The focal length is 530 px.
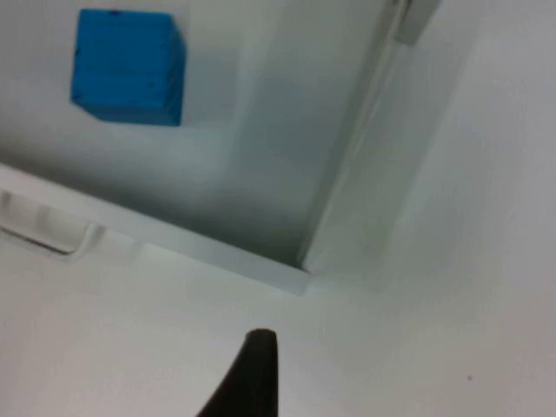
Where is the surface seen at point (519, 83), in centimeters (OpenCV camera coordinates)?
(15.3, -8.9, 33.8)

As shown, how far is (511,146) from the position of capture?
0.33 metres

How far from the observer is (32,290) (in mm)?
325

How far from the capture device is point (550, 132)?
33.5 cm

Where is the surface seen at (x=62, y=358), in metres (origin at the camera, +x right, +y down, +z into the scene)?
(-0.128, 0.081, 0.320)

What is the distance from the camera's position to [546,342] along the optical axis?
12.59 inches

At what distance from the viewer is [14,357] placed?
32.1cm

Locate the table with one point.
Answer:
(453, 287)

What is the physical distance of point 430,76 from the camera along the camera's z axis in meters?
0.34

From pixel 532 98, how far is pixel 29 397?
1.178 feet

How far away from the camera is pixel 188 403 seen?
1.035 ft

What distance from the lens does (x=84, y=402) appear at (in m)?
0.32
